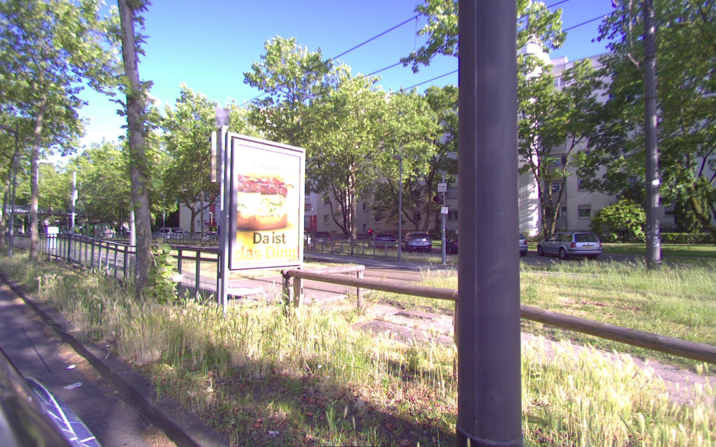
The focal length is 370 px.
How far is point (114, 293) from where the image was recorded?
23.7 feet

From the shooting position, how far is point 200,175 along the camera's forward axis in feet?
101

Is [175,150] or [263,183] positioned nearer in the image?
[263,183]

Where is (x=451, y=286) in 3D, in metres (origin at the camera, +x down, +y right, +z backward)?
(1.45, 2.29, -8.67)

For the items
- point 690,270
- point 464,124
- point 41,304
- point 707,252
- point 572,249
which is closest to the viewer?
point 464,124

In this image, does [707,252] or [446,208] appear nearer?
[707,252]

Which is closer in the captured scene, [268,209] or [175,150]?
[268,209]

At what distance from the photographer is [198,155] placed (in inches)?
1332

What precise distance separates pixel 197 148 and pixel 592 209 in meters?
37.7

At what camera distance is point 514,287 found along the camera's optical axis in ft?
29.1

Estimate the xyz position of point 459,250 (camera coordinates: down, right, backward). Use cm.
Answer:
(176, 678, -2363)

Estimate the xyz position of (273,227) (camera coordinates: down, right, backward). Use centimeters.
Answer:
(8, -123, -579)

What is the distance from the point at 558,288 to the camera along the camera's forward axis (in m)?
8.83

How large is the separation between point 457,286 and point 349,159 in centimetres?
2518

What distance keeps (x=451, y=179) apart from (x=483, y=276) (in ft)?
100

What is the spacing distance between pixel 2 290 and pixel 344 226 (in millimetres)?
35789

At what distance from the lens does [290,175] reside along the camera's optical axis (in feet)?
20.1

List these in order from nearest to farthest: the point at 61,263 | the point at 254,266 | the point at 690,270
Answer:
the point at 254,266, the point at 690,270, the point at 61,263

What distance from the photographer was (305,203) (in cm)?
638

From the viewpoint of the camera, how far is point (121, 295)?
23.9ft

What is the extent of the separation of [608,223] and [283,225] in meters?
35.5

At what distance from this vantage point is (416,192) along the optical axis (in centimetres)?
4683

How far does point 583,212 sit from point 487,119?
141 ft
